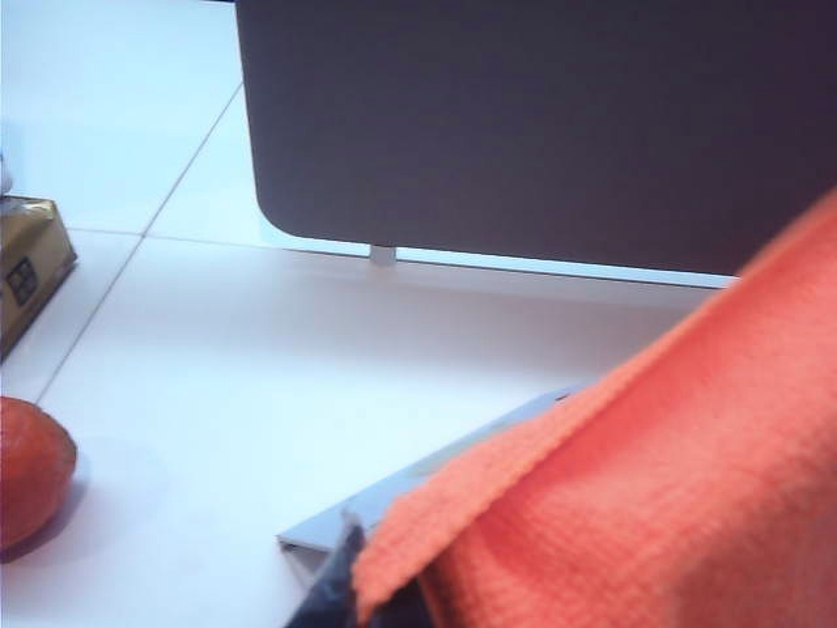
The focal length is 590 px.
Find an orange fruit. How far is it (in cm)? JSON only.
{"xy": [35, 448], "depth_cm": 27.5}
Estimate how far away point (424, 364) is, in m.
0.425
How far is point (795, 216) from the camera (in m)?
0.476
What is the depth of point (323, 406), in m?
0.386
